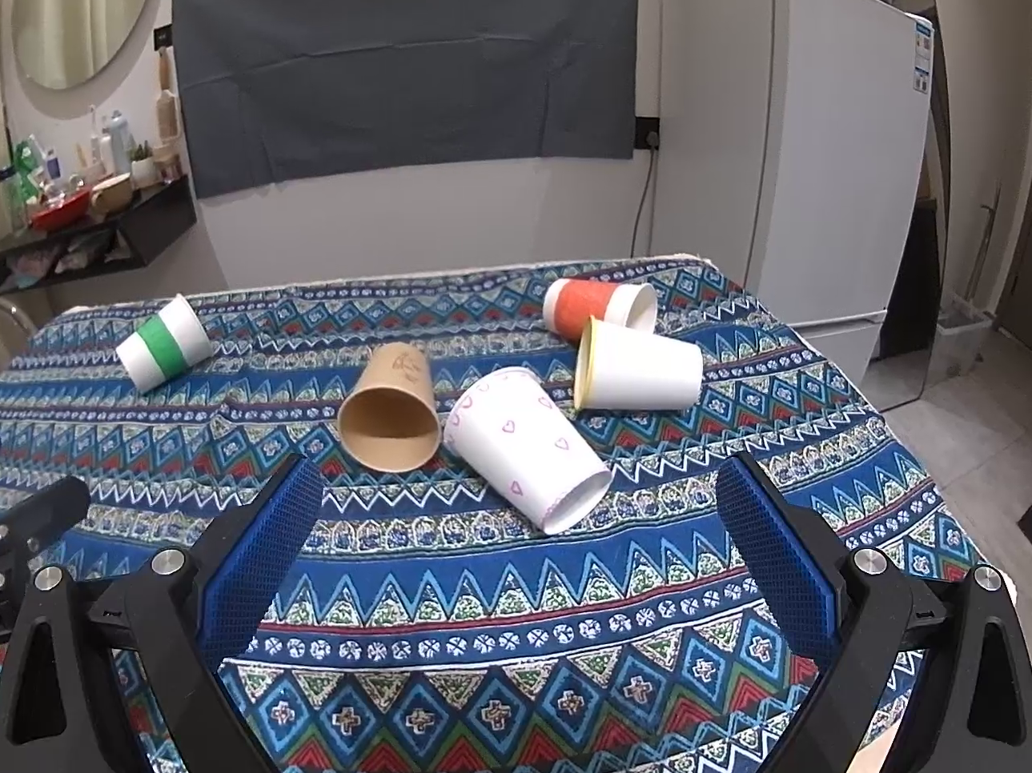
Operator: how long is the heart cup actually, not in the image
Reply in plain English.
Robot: It's about 4 in long.
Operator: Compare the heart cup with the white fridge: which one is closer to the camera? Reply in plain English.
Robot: It looks like the heart cup is nearer.
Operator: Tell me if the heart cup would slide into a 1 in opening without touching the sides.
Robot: Nope
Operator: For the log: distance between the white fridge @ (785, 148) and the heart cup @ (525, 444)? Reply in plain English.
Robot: Around 30 in.
